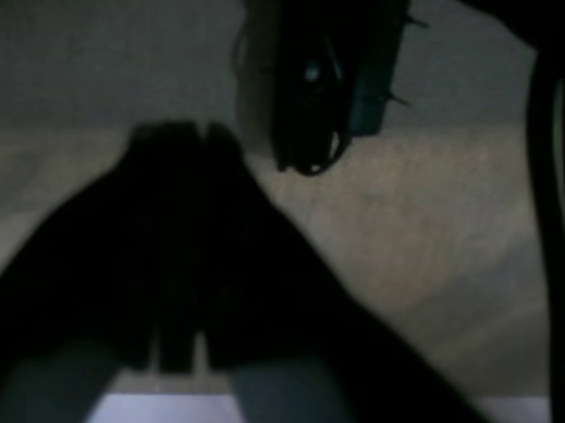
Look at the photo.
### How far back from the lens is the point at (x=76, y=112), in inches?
27.5 in

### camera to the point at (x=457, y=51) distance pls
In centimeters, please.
75.4 cm

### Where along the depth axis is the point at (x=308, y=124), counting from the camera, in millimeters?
720 mm

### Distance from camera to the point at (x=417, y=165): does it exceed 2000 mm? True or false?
false

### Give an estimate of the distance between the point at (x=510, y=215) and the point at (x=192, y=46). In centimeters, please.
55.3 cm

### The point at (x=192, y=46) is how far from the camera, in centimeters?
66.4 cm

